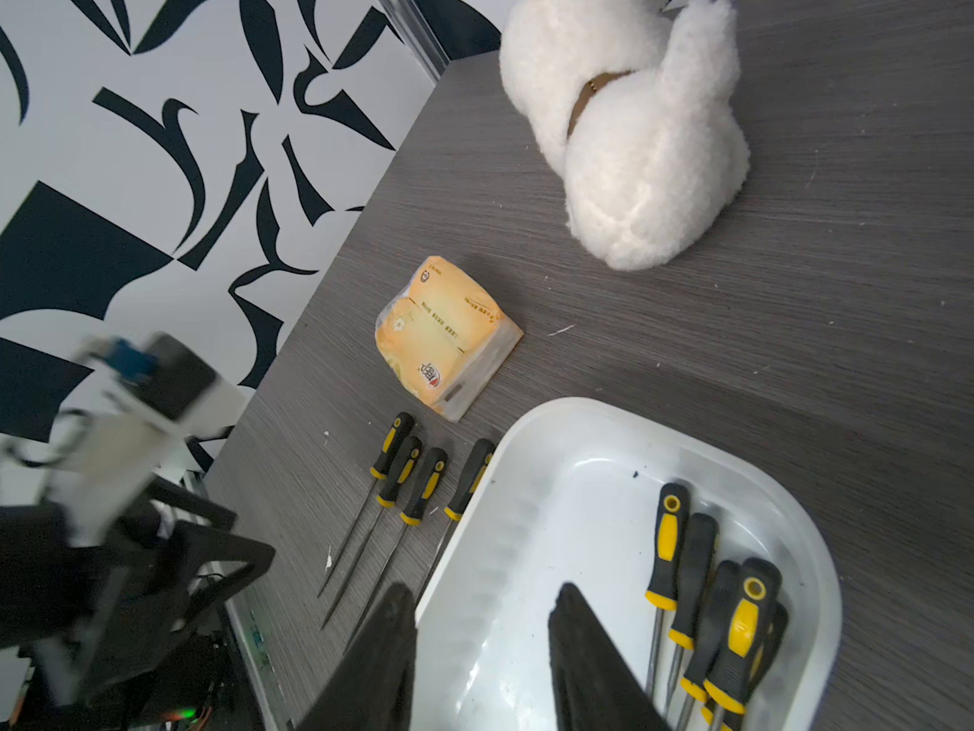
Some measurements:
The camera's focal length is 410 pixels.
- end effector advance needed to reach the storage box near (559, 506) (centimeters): 13.9
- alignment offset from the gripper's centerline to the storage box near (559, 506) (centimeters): right: 4.4; down: 10.7
